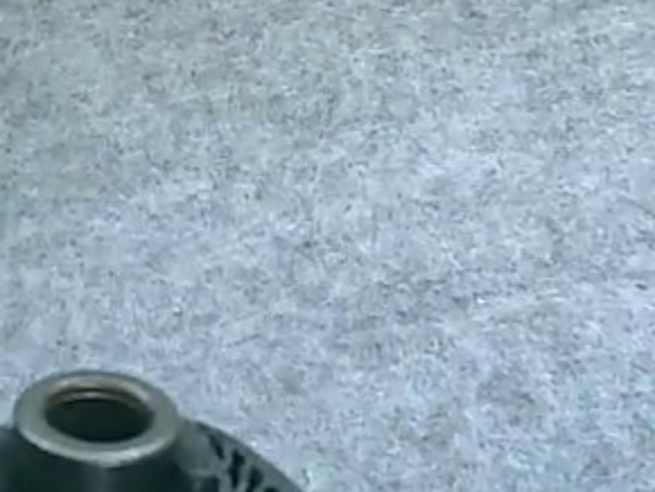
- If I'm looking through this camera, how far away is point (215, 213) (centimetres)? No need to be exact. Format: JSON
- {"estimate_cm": 23}
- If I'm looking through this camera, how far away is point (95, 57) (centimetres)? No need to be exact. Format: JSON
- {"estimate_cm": 26}
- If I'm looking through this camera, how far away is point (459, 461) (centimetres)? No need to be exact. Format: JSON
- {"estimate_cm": 21}
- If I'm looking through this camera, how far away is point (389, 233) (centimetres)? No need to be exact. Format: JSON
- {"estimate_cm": 23}
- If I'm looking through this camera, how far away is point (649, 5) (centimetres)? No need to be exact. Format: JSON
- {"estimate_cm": 27}
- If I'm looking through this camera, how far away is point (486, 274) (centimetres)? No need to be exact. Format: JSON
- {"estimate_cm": 23}
